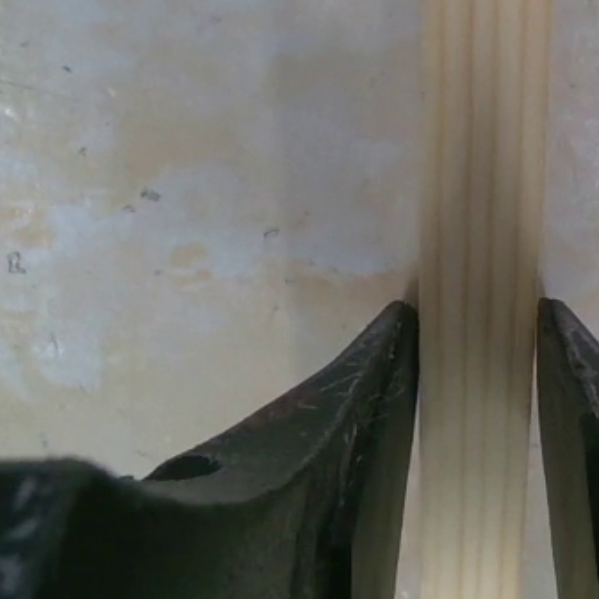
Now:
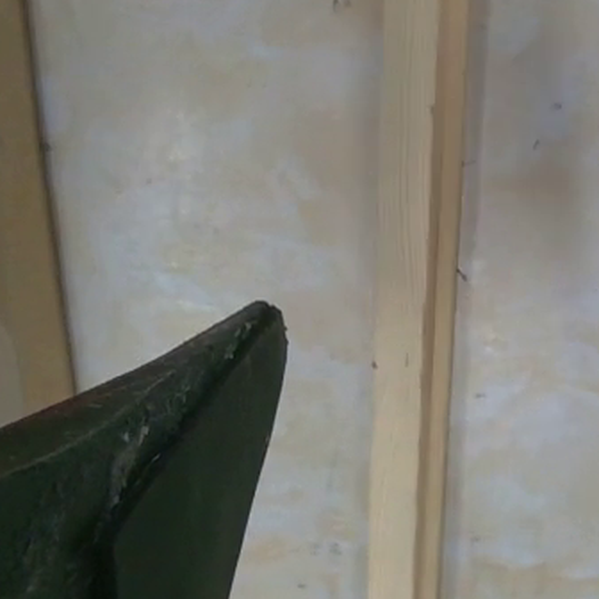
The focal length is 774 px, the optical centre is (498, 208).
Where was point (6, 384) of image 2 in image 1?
out of view
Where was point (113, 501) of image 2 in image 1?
on the gripper
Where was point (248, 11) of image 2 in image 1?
out of view
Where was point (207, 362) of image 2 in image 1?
on the gripper
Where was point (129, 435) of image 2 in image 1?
on the gripper
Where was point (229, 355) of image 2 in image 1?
on the gripper
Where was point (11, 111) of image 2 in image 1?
out of view
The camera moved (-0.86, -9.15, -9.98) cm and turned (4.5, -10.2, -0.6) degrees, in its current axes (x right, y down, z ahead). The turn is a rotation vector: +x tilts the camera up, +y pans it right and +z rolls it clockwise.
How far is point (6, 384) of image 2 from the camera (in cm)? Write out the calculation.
Match in image 1: out of view, so can't triangulate
Estimated depth ≈ 24.3 cm
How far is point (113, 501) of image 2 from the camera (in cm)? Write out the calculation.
Match in image 1: it moves with the camera, so can't triangulate
Estimated depth ≈ 8.1 cm
